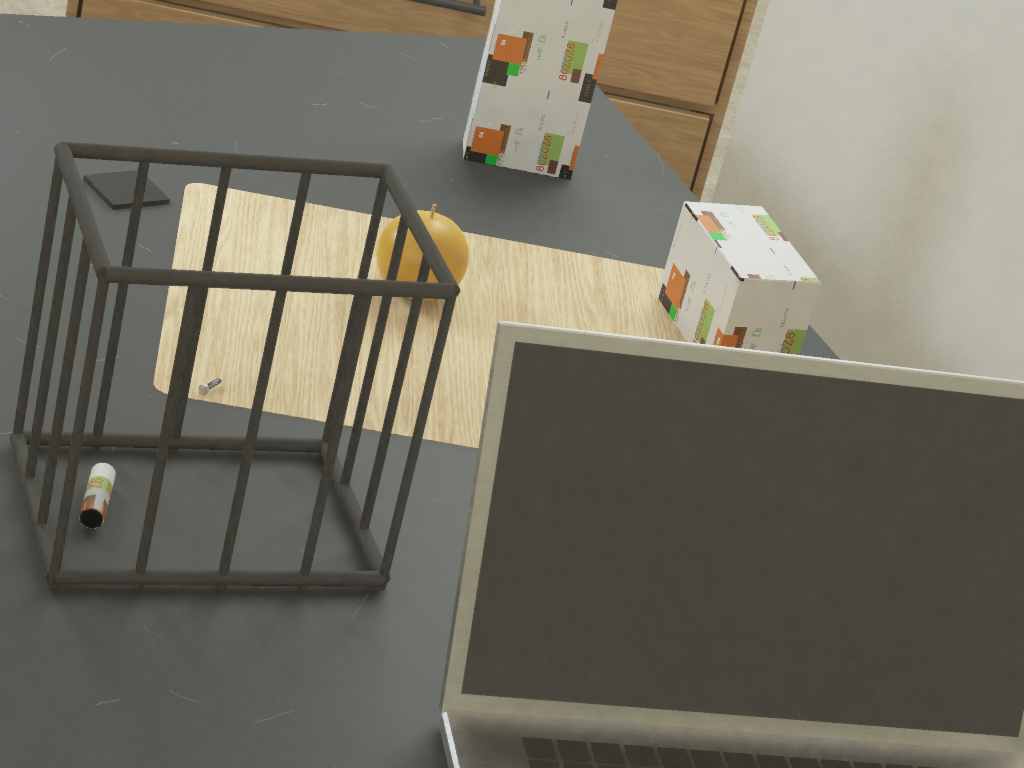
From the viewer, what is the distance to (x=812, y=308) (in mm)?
1832

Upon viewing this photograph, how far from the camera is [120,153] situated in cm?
148.3

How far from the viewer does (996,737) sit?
150.1 cm

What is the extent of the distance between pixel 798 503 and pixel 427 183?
0.642 metres

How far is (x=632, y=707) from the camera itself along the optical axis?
1445mm

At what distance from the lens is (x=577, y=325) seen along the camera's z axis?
6.105 ft

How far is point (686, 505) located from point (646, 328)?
463mm

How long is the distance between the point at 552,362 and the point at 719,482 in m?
0.117

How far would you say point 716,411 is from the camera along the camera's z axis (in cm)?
142.3

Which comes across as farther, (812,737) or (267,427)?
(267,427)

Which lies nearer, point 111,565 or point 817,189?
point 111,565

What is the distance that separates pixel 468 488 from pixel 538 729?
0.253m

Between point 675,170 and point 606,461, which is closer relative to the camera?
point 606,461

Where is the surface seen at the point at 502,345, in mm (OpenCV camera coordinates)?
(-5, -20, 1388)

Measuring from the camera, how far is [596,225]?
2.010 m

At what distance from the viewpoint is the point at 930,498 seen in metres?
1.462

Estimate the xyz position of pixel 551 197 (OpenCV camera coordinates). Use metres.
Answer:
(0.030, -0.143, 2.035)
